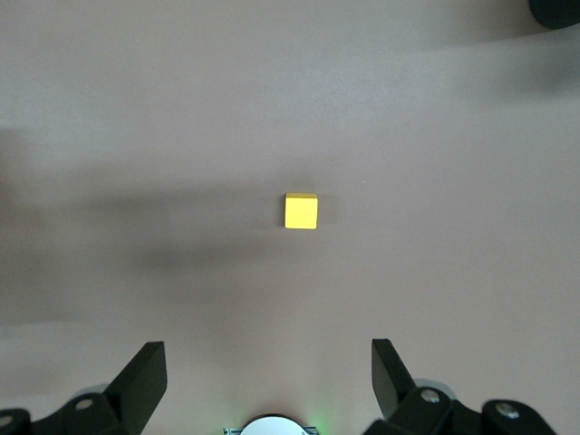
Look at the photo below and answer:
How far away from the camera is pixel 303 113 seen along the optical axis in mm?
556

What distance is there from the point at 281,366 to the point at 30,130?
1.956 ft

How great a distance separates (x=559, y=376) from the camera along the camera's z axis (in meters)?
0.67

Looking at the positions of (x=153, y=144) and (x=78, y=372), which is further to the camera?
(x=78, y=372)

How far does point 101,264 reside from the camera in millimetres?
619

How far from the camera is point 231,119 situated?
0.56 meters

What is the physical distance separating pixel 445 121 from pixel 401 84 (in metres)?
0.09

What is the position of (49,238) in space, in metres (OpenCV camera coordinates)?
(-0.424, 0.035, 0.607)

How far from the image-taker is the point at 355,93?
0.55m

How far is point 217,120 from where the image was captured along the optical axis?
559mm

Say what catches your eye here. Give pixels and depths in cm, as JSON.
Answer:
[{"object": "block", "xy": [301, 211], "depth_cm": 54.6}]

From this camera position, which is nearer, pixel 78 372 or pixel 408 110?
pixel 408 110

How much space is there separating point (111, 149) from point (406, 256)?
0.53 m

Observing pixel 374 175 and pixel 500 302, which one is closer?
pixel 374 175

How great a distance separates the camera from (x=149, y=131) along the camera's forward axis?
56.3 cm

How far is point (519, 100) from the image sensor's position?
0.55m

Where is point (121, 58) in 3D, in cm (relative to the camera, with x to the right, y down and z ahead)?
(-26.2, -24.7, 53.5)

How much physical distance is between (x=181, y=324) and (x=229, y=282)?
0.417ft
